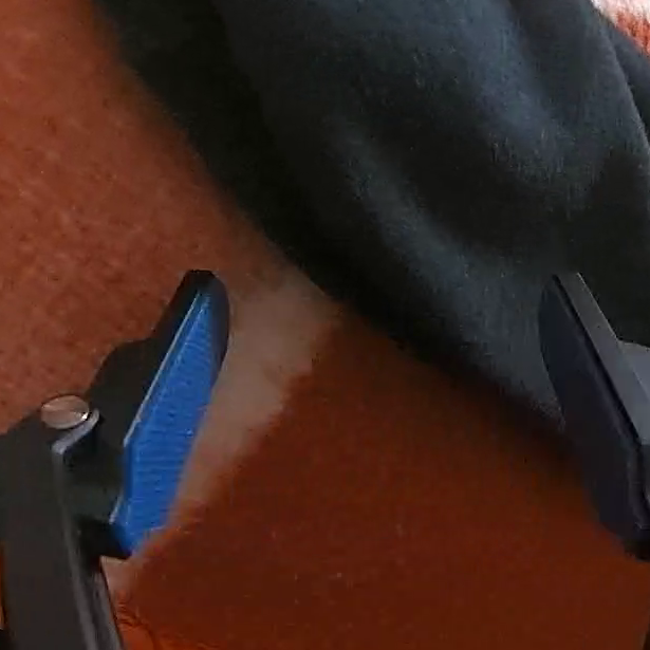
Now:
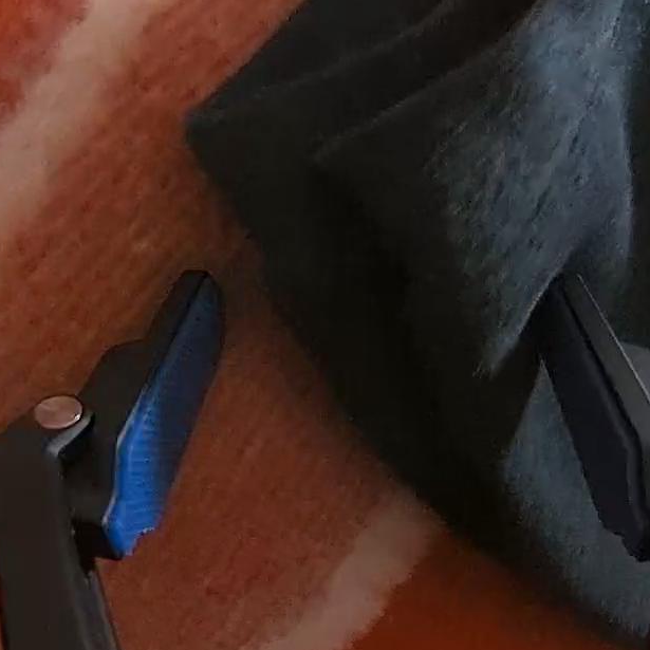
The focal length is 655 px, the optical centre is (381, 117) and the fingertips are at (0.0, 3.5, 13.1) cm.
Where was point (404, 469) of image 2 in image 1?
[287, 247]
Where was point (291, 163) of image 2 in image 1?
out of view
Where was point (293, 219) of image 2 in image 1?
out of view
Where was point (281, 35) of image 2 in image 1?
out of view
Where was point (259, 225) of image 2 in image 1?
[112, 1]
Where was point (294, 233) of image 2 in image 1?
out of view
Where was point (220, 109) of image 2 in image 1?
out of view
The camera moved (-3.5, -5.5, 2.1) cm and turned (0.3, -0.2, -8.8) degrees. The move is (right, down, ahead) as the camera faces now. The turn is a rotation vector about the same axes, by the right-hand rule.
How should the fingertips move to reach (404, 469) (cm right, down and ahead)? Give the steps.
In image 1: (287, 247)
Lens distortion: too large to triangulate
Estimated depth ≈ 12.9 cm
Right of the camera ≈ 0.5 cm
Down from the camera ≈ 7.7 cm
From the fingertips = (right, down, depth) - fingertips = (0.5, 7.7, 12.9) - (0.0, 3.5, 13.1) = (0.5, 4.2, -0.2) cm
Between the fingers? no
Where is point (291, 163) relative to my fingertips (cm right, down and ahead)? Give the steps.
In image 1: out of view, so can't triangulate
Estimated depth ≈ 11.9 cm
Right of the camera = (x - centre x) * depth / focal length = (291 - 381) * 11.9 / 655 = -1.6 cm
Down from the camera = (y - centre y) * depth / focal length = (163 - 117) * 11.9 / 655 = 0.8 cm
From the fingertips = (right, down, depth) - fingertips = (-1.6, 0.8, 11.9) - (0.0, 3.5, 13.1) = (-1.6, -2.7, -1.2) cm
Between the fingers? no
